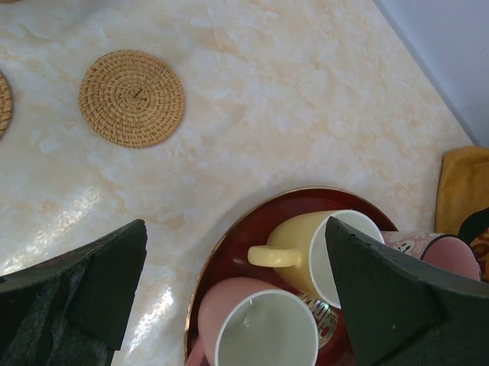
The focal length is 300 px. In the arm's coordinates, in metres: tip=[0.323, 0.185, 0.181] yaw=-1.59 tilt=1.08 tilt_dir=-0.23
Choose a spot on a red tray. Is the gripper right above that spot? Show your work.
Red tray: at (226, 262)
Spot straight below the gripper: (178, 229)
Error right in the picture ≈ 0.050 m
Error up in the picture ≈ -0.033 m
Picture right, in the arm's axes = (cos(yaw), sin(yaw)) = (cos(-1.59), sin(-1.59)) = (-0.019, -1.000)
Picture up, in the arm's axes = (-sin(yaw), cos(yaw)) = (1.000, -0.019)
Move = error right × picture right + error up × picture up = 0.050 × (-0.019, -1.000) + (-0.033) × (1.000, -0.019) = (-0.034, -0.049) m
Goal = tip + move = (0.323, 0.185) + (-0.034, -0.049) = (0.289, 0.136) m
Length of the move = √((-0.034)² + (-0.049)²) = 0.060 m
Lined up (within 0.02 m)? 0.060 ≥ 0.02, so no
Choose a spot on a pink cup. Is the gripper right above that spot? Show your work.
Pink cup: at (444, 251)
Spot straight below the gripper: (178, 229)
Error right in the picture ≈ 0.232 m
Error up in the picture ≈ -0.019 m
Picture right, in the arm's axes = (cos(yaw), sin(yaw)) = (cos(-1.59), sin(-1.59)) = (-0.019, -1.000)
Picture up, in the arm's axes = (-sin(yaw), cos(yaw)) = (1.000, -0.019)
Move = error right × picture right + error up × picture up = 0.232 × (-0.019, -1.000) + (-0.019) × (1.000, -0.019) = (-0.023, -0.232) m
Goal = tip + move = (0.323, 0.185) + (-0.023, -0.232) = (0.300, -0.047) m
Length of the move = √((-0.023)² + (-0.232)²) = 0.233 m
Lined up (within 0.02 m)? 0.233 ≥ 0.02, so no
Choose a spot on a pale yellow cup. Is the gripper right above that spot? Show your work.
Pale yellow cup: at (294, 251)
Spot straight below the gripper: (178, 229)
Error right in the picture ≈ 0.076 m
Error up in the picture ≈ -0.017 m
Picture right, in the arm's axes = (cos(yaw), sin(yaw)) = (cos(-1.59), sin(-1.59)) = (-0.019, -1.000)
Picture up, in the arm's axes = (-sin(yaw), cos(yaw)) = (1.000, -0.019)
Move = error right × picture right + error up × picture up = 0.076 × (-0.019, -1.000) + (-0.017) × (1.000, -0.019) = (-0.018, -0.076) m
Goal = tip + move = (0.323, 0.185) + (-0.018, -0.076) = (0.305, 0.109) m
Length of the move = √((-0.018)² + (-0.076)²) = 0.078 m
Lined up (within 0.02 m)? 0.078 ≥ 0.02, so no
